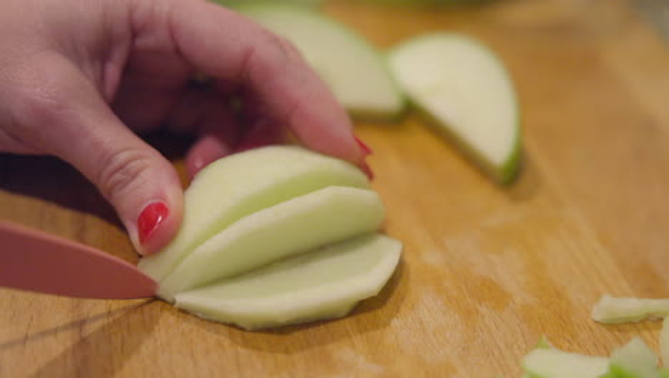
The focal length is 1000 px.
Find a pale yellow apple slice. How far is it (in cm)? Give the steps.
Location: (248, 195)
Opposite edges: (139, 264), (342, 161)
Size in pixels = √((342 - 139)² + (264 - 161)²) = 228 px
Real size ≈ 6.0 cm
Distance from the camera = focal length × real size / size in pixels = 1000 × 6.0 / 228 = 26.3 cm
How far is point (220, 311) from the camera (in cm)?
25.2
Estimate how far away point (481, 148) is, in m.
0.33
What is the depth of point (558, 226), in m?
0.31
